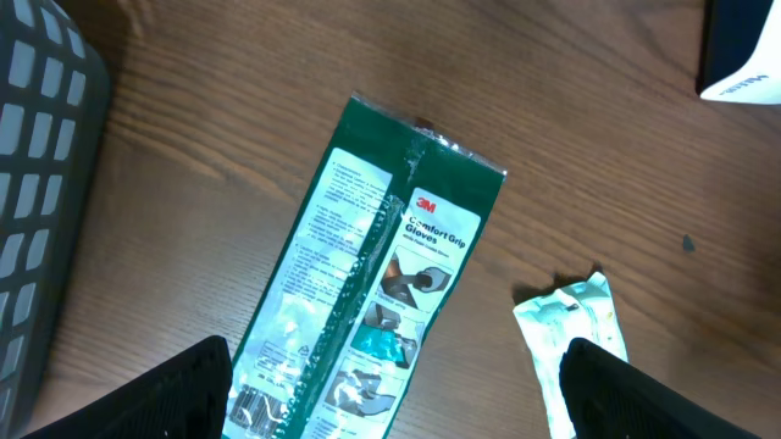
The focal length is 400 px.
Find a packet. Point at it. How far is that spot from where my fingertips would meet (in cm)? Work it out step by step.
Where the fingertips would meet: at (389, 360), depth ≈ 9.5 cm
Packet: at (388, 224), depth ≈ 30.6 cm
Ahead = object depth - fingertip depth = 30.6 - 9.5 = 21.1 cm
Right of the fingertips ≈ -0.3 cm
Down from the fingertips ≈ -3.0 cm
Total distance = √(ahead² + right² + down²) = √(21.1² + (-0.3)² + (-3.0)²) = 21.3 cm
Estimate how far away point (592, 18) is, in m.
0.326
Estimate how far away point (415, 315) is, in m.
0.307
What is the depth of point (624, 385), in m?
0.071
